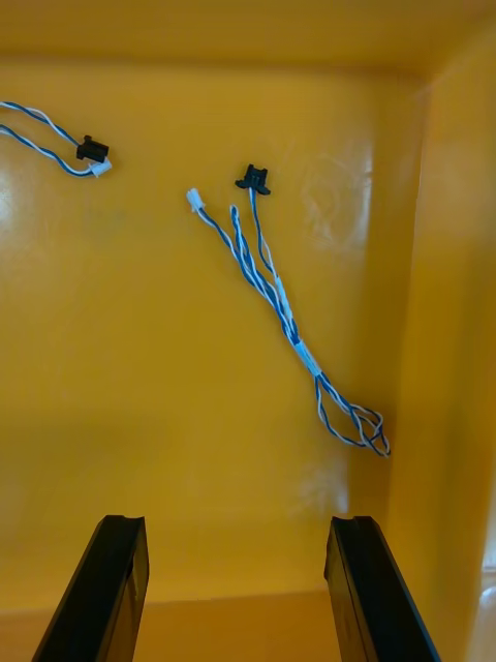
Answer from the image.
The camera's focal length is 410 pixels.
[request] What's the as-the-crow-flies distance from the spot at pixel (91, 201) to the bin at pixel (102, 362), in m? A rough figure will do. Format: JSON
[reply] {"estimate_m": 0.07}
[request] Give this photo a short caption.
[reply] Twisted cables in a yellow bin
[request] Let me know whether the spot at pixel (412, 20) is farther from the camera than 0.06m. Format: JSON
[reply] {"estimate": true}
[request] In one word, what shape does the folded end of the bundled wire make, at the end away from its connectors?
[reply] Loop
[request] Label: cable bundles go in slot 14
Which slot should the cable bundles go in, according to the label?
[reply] Slot 14
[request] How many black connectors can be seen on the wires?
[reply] Two
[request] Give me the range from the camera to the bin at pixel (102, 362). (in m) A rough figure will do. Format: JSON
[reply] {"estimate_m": 0.19}
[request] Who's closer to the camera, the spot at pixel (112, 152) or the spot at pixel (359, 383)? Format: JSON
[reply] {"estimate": "spot at pixel (112, 152)"}
